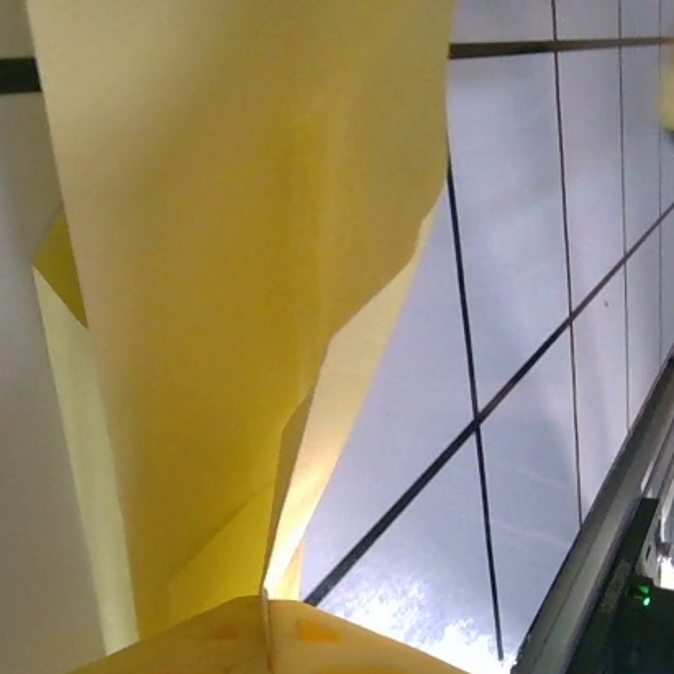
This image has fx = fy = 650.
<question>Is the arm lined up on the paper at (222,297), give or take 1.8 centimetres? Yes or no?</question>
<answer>No.</answer>
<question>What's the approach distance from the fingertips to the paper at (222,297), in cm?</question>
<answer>3.1 centimetres along the approach axis.</answer>
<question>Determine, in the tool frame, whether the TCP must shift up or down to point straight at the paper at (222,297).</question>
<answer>It's up.</answer>
